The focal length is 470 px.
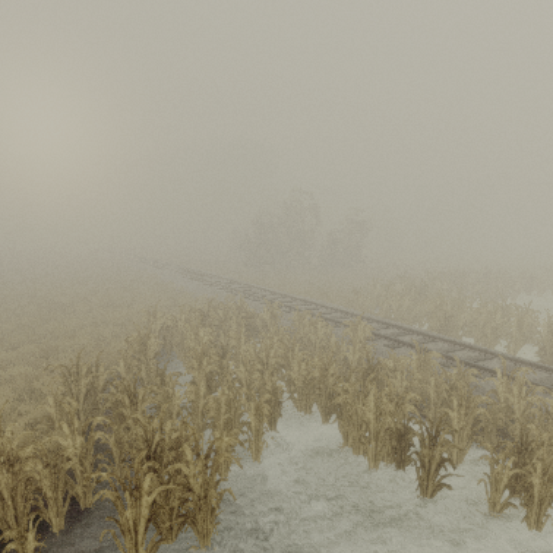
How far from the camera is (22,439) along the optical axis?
31.0ft

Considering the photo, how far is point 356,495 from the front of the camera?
27.1 ft

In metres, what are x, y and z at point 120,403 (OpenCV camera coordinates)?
(-3.35, 2.79, 10.05)

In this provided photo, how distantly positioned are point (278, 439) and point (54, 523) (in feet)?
16.1

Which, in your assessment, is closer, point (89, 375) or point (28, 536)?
point (28, 536)

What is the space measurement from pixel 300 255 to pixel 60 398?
32.8 m

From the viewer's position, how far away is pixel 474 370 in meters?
10.7

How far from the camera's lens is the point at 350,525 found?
7.36m

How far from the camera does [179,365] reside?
53.2 feet

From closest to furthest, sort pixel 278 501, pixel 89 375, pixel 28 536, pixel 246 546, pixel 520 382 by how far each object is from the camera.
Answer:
pixel 28 536
pixel 246 546
pixel 278 501
pixel 520 382
pixel 89 375

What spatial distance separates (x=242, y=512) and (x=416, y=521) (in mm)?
3031

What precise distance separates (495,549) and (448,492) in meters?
1.62

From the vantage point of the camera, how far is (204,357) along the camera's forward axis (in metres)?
12.6

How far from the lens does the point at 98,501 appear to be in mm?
8069

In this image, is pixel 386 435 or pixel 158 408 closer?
pixel 386 435

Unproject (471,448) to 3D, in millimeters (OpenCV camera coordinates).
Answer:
(4415, 3892, 9889)

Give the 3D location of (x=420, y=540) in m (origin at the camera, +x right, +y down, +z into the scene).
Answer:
(2.35, 4.30, 6.97)

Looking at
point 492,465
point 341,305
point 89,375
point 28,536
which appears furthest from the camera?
point 341,305

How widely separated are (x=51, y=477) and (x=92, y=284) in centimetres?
2939

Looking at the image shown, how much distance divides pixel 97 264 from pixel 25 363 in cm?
3487

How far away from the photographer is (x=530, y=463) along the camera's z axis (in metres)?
7.44

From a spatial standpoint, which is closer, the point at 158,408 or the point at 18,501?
the point at 18,501

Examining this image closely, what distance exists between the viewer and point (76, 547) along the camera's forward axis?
685 cm
